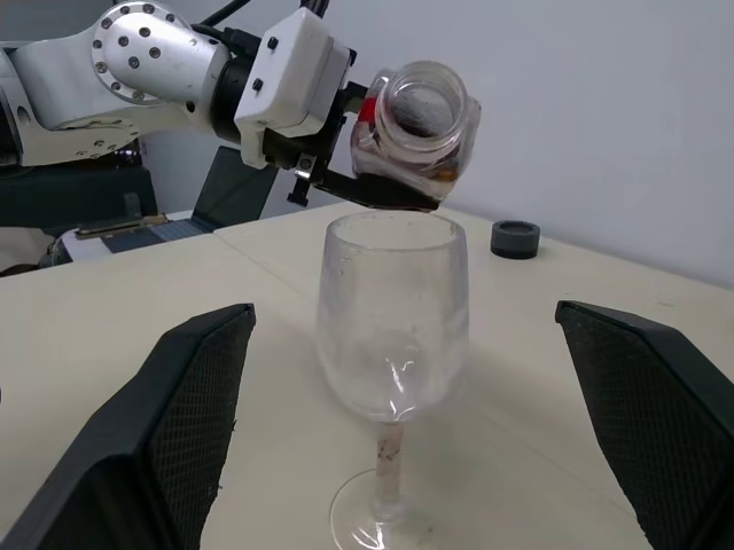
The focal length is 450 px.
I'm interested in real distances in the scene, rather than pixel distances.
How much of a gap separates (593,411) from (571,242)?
0.616m

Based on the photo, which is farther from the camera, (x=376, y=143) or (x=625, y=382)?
(x=376, y=143)

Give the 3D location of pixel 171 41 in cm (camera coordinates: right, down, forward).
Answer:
(-9.4, -12.2, 23.1)

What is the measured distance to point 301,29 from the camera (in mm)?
189

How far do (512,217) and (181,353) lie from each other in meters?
0.686

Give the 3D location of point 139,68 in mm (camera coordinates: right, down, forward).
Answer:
(-111, -109, 232)

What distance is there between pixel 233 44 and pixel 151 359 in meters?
0.220

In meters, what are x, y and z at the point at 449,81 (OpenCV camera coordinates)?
(0.041, -0.086, 0.197)

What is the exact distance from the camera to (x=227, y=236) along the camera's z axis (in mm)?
682

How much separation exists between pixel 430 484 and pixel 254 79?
0.795 feet

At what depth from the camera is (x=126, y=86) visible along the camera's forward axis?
9.36 inches

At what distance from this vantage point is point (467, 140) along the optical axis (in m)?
0.207

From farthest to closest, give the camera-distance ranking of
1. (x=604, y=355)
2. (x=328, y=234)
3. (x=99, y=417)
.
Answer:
1. (x=328, y=234)
2. (x=604, y=355)
3. (x=99, y=417)

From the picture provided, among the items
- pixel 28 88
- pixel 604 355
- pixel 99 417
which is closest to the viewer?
pixel 99 417

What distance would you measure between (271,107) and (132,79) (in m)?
0.095

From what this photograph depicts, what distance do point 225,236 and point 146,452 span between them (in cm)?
65.2

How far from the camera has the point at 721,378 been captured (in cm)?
6.6

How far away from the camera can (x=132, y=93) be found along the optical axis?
0.780ft

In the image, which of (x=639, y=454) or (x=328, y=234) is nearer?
(x=639, y=454)

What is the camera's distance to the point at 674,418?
66 millimetres

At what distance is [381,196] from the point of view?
246mm

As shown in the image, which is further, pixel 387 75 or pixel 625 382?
pixel 387 75

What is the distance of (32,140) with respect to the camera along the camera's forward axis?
24.4 centimetres
